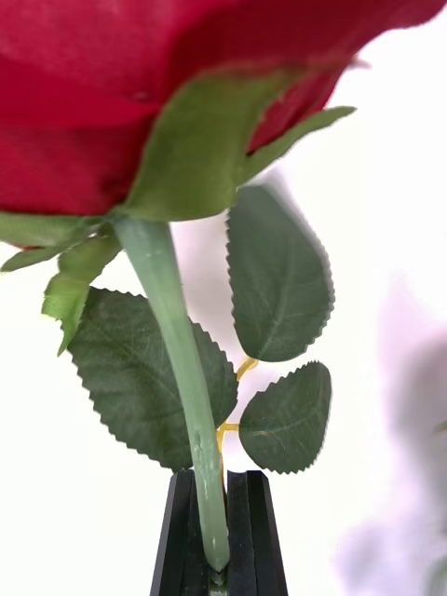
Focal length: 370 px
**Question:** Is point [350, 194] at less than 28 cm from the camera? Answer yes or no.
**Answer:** yes

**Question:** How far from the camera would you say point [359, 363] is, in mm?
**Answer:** 163 mm

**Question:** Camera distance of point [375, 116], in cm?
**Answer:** 15.1 cm

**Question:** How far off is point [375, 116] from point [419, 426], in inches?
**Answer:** 5.5 in

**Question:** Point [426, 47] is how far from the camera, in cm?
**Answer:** 14.9 cm

